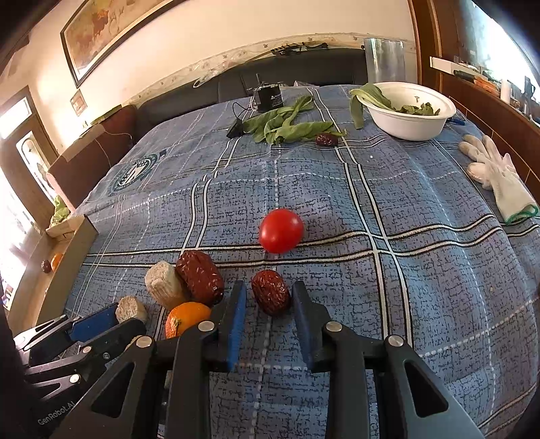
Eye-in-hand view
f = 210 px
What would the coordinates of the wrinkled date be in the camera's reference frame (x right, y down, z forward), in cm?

[0.2, 3.5, 11.7]

